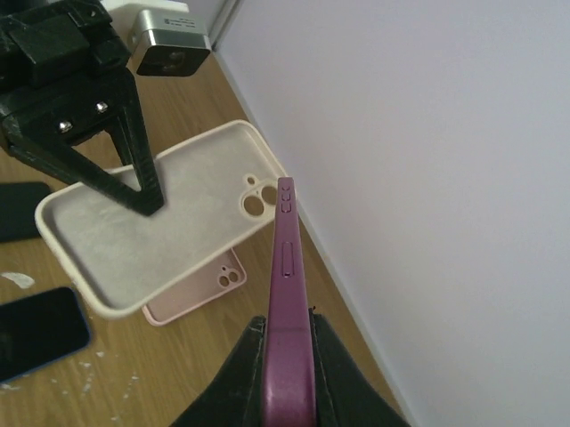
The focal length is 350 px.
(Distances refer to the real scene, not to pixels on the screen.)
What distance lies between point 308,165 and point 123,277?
50.8 centimetres

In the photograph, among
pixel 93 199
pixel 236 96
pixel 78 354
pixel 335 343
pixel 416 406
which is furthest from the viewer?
pixel 236 96

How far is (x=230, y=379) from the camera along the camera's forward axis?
0.195 ft

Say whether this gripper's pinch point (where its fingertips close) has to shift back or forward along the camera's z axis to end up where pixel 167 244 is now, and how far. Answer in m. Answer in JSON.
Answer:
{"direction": "forward", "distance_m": 0.109}

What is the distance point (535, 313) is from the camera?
43.6cm

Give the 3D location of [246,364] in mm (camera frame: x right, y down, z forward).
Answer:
(-7, 28, 65)

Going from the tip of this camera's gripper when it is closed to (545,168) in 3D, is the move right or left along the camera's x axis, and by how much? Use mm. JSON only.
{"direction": "right", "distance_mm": 305}

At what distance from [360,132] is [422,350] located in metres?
0.366

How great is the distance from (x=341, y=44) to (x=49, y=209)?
526 millimetres

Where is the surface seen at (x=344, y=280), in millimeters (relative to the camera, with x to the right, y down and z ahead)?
(106, 121, 639)

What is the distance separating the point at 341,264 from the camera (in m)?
0.641

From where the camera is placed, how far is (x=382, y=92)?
534mm

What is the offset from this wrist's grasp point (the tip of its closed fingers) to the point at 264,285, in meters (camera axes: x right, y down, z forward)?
(-0.033, 0.074, 0.436)

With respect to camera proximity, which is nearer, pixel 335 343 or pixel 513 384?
pixel 335 343

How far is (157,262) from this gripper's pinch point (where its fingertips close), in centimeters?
12.6

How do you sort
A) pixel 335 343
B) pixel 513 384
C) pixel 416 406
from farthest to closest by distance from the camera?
pixel 416 406 → pixel 513 384 → pixel 335 343

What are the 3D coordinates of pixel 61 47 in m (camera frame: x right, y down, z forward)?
(-0.100, -0.074, 0.153)

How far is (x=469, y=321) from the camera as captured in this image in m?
0.495

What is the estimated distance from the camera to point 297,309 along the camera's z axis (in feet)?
0.262

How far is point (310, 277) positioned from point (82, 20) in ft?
1.630

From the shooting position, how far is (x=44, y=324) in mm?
343

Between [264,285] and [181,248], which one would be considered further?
[264,285]

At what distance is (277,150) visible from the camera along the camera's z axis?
711 millimetres

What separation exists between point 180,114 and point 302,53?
245 millimetres

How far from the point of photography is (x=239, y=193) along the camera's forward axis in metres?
0.240

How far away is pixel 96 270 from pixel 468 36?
49.4 cm

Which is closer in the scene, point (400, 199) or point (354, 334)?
point (400, 199)
